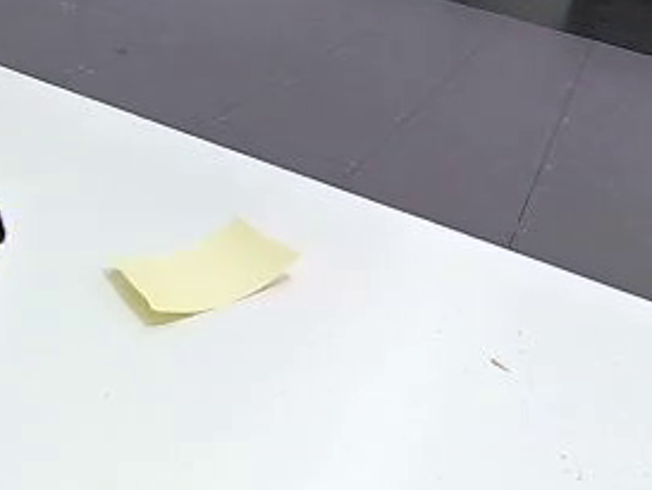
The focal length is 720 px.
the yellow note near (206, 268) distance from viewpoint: 39.7 cm
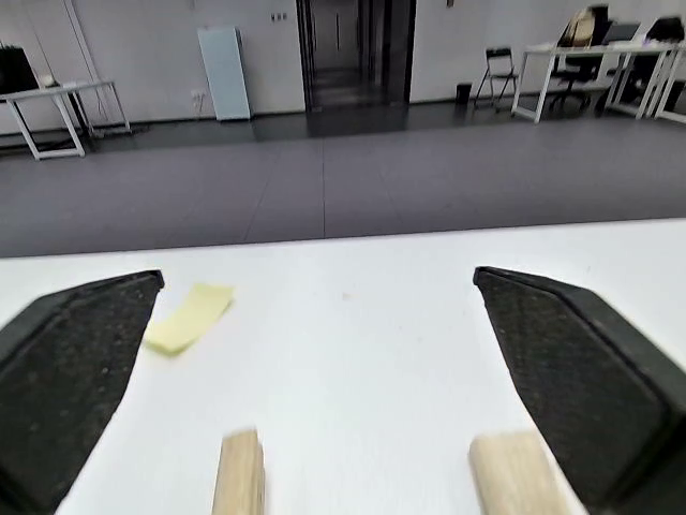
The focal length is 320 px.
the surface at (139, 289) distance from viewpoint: 8.7 cm
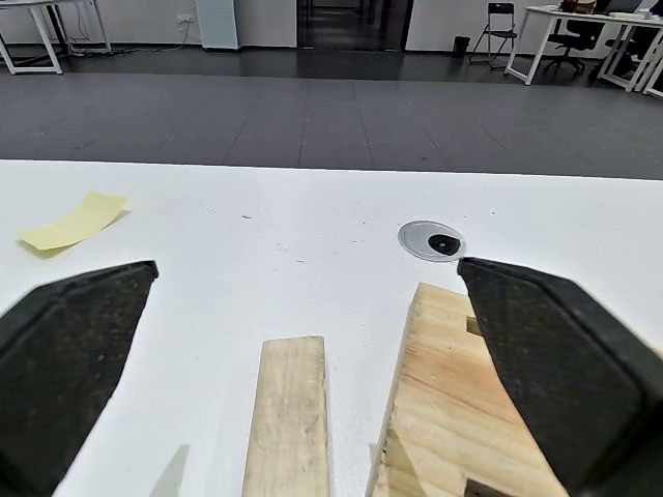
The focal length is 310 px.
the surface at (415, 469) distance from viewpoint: 13.8 cm
